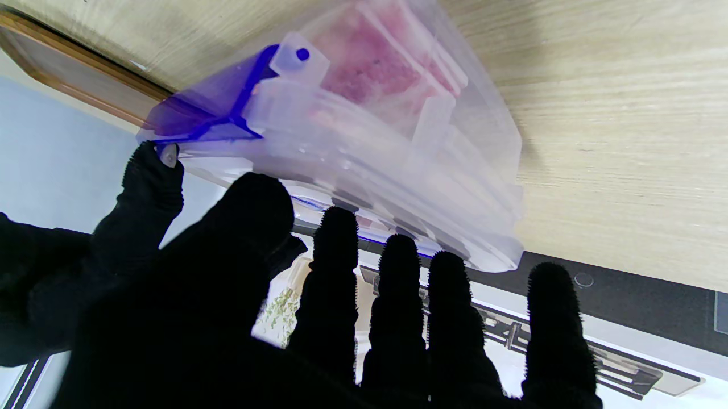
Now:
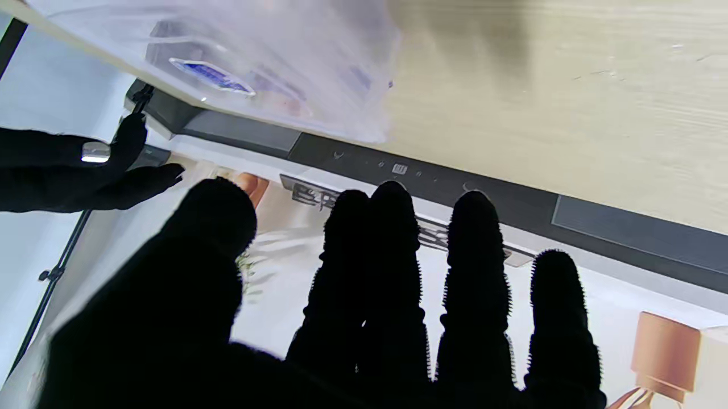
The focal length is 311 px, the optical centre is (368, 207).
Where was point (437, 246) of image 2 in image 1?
hidden
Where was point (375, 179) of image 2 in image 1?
hidden
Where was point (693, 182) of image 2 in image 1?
out of view
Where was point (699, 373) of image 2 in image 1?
out of view
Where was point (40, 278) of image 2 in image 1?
hidden
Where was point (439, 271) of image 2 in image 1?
hidden
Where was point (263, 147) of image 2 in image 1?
hidden
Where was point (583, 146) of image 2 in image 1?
out of view
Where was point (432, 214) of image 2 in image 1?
hidden
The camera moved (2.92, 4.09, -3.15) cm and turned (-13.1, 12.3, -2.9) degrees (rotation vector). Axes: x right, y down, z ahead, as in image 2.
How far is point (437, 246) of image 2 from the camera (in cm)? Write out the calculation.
In image 1: hidden, so can't triangulate
Depth by eye ≈ 50.1 cm
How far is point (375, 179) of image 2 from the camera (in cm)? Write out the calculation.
In image 1: hidden, so can't triangulate
Depth by eye ≈ 56.9 cm
